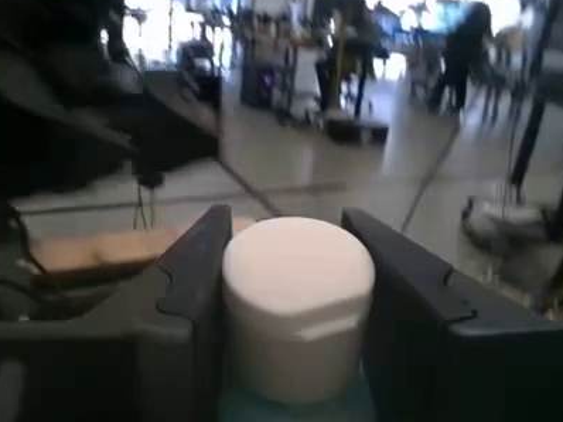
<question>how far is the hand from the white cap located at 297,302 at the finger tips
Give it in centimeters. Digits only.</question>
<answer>3.6</answer>
